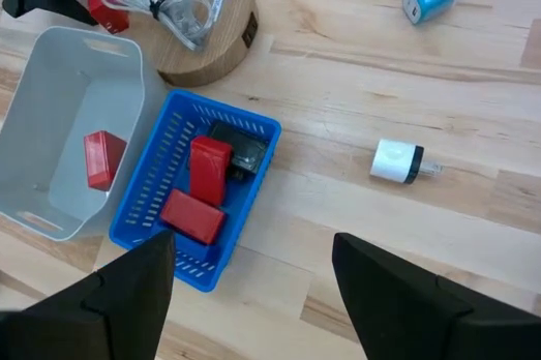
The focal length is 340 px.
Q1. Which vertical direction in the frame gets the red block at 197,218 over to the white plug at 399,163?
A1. up

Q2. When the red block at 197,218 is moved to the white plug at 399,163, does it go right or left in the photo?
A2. right

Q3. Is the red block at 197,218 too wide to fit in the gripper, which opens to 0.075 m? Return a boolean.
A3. false

